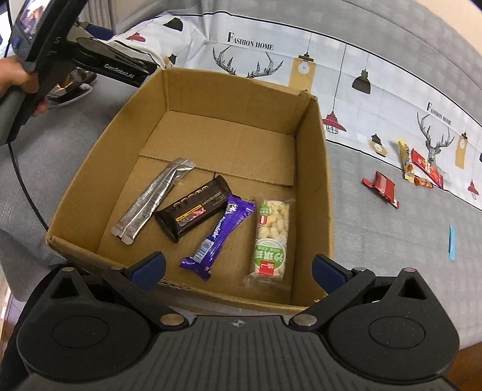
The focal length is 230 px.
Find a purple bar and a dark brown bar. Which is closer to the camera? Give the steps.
Purple bar: at (217, 235), depth ≈ 27.0 cm
Dark brown bar: at (193, 207), depth ≈ 30.0 cm
Depths: 27.0 < 30.0
Closer: purple bar
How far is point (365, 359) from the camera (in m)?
0.037
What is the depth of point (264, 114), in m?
0.398
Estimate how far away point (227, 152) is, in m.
0.384
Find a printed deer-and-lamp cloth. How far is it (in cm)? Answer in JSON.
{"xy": [346, 75], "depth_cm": 48.1}
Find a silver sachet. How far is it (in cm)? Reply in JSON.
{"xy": [151, 201], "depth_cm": 30.4}
